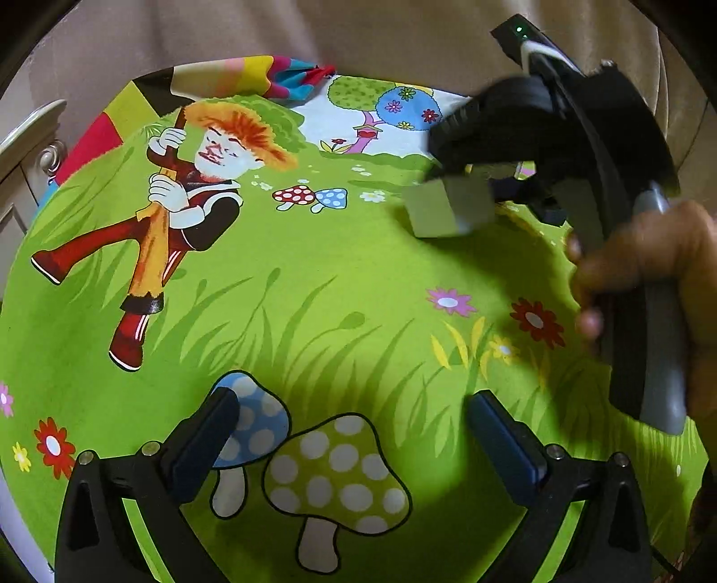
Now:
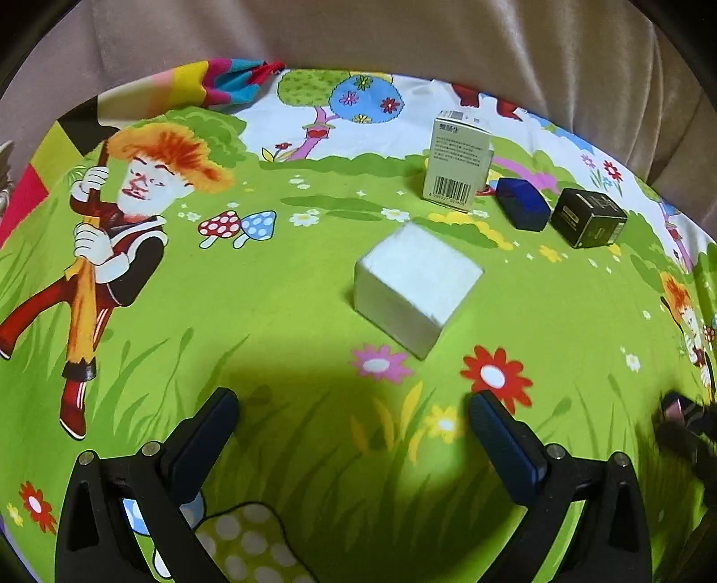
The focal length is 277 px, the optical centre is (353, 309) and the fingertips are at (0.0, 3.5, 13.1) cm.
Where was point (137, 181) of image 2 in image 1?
[213, 148]
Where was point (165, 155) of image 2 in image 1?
[237, 131]
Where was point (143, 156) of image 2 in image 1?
[217, 128]
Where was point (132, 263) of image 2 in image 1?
[208, 215]
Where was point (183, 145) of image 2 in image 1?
[252, 125]
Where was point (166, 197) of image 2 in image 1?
[240, 166]
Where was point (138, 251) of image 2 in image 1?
[214, 207]
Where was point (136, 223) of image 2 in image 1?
[211, 183]
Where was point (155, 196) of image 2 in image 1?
[229, 164]
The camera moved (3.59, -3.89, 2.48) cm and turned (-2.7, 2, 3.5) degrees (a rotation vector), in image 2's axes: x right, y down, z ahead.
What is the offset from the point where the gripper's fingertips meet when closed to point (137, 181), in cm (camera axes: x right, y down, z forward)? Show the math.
In image 1: (213, 148)
Lens distortion: too large to triangulate
Depth ≈ 15.5 cm
Right of the camera ≈ -17.5 cm
Down from the camera ≈ -10.4 cm
Offset = (right, down, depth) − fingertips = (-17.5, -10.4, 15.5) − (0.0, 3.5, 13.1) = (-17.5, -13.9, 2.4) cm
If I closed now, would that point be between the fingertips? no
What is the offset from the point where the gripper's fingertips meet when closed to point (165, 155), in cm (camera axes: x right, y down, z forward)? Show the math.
In image 1: (237, 131)
Lens distortion: too large to triangulate
Depth ≈ 17.5 cm
Right of the camera ≈ -16.7 cm
Down from the camera ≈ -13.7 cm
Offset = (right, down, depth) − fingertips = (-16.7, -13.7, 17.5) − (0.0, 3.5, 13.1) = (-16.7, -17.2, 4.4) cm
If I closed now, would that point be between the fingertips? no
